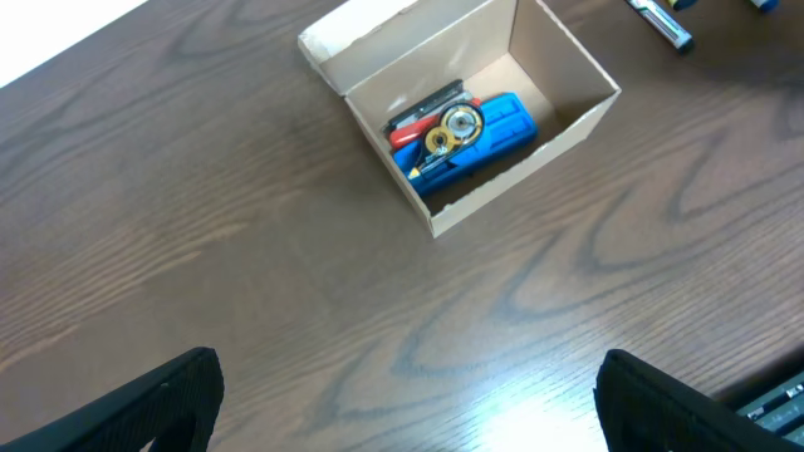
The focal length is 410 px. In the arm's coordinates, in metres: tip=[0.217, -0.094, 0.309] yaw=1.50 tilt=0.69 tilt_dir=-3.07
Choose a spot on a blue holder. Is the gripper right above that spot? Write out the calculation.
Blue holder: pixel (509, 129)
Spot straight below the gripper: (440, 330)
Error right in the picture ~ 0.072 m
Error up in the picture ~ 0.201 m
Picture right, in the arm's axes = (cos(yaw), sin(yaw)) = (cos(1.50), sin(1.50)) = (0.071, 0.997)
Picture up, in the arm's axes = (-sin(yaw), cos(yaw)) = (-0.997, 0.071)
Move = error right * picture right + error up * picture up = 0.072 * (0.071, 0.997) + 0.201 * (-0.997, 0.071) = (-0.195, 0.086) m
New position = tip + move = (0.217, -0.094) + (-0.195, 0.086) = (0.022, -0.008) m
Distance to move = sqrt((-0.195)**2 + 0.086**2) = 0.213 m
Lined up (within 0.02 m)? 0.213 >= 0.02, so no
